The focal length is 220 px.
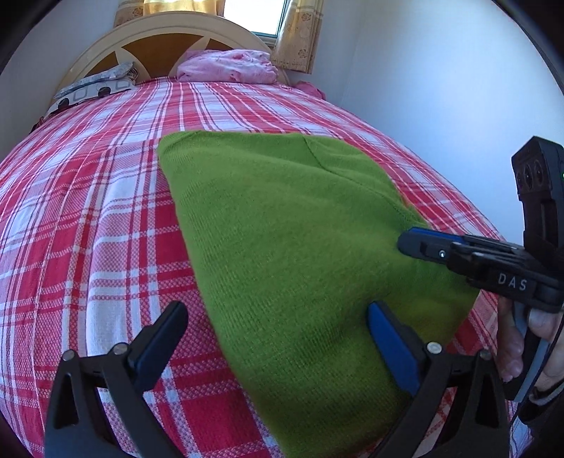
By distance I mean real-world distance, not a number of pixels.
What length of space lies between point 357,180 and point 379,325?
143 mm

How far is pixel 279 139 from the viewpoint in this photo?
215 mm

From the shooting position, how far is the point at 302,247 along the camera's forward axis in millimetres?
117

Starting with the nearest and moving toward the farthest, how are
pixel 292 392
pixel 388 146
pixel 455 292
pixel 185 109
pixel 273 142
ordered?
pixel 292 392 < pixel 455 292 < pixel 273 142 < pixel 185 109 < pixel 388 146

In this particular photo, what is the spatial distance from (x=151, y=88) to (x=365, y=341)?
1.132 meters

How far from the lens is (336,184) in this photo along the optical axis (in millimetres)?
162

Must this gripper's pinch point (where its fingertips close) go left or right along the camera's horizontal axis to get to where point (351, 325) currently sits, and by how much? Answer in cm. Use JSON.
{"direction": "right", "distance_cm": 3.9}

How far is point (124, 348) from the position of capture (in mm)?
61

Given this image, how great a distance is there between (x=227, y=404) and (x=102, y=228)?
0.555ft

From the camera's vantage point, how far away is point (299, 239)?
0.120 metres

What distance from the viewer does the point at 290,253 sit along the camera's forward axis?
0.372 feet

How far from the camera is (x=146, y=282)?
0.403ft

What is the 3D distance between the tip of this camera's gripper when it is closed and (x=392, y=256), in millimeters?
85

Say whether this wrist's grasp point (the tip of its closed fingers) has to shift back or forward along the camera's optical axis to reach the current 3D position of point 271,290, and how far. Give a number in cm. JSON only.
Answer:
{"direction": "back", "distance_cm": 3.1}

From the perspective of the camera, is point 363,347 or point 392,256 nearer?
point 363,347

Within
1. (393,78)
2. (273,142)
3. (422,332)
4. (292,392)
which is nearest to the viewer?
(292,392)

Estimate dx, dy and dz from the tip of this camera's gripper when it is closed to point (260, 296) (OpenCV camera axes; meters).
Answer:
(-0.007, -0.009, -0.033)

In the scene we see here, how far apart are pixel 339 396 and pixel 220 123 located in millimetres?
414

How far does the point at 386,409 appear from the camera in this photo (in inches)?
2.90

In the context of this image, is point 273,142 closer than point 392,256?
No

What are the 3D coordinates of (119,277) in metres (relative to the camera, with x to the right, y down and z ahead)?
(-0.108, 0.026, 0.120)

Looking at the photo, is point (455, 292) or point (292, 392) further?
point (455, 292)

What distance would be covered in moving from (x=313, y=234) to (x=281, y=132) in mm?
284

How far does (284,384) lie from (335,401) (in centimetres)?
2.6

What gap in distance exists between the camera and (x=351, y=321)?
0.101 m

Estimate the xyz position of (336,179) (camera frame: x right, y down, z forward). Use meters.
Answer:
(0.049, -0.050, 0.166)

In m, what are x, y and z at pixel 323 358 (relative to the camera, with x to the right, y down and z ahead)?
(0.022, 0.054, 0.087)
